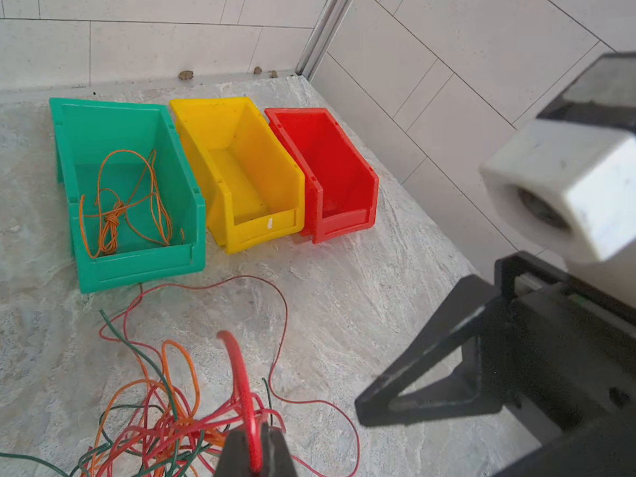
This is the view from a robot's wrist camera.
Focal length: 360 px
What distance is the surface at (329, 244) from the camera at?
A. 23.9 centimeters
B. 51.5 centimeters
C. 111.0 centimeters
B. 51.5 centimeters
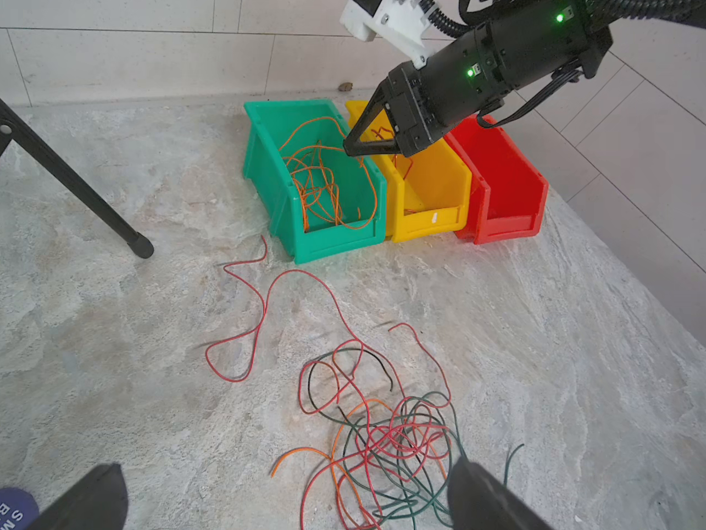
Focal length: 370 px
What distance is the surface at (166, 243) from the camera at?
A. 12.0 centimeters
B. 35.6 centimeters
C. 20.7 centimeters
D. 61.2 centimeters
B. 35.6 centimeters
